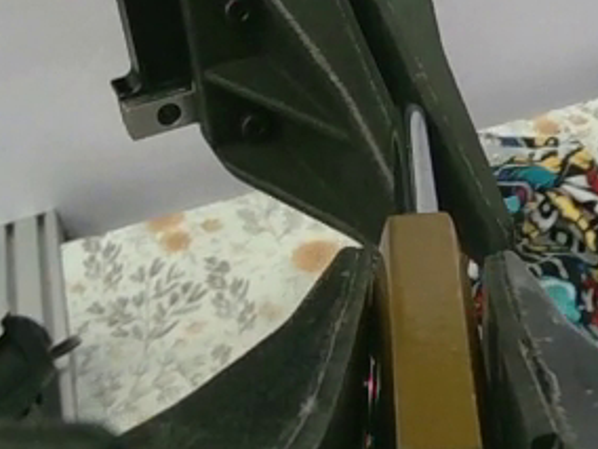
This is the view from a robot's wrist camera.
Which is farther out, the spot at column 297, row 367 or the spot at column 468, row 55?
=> The spot at column 468, row 55.
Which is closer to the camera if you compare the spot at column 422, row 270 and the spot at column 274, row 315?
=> The spot at column 422, row 270.
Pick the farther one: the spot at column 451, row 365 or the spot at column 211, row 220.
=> The spot at column 211, row 220.
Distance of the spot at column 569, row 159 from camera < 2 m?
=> Yes.
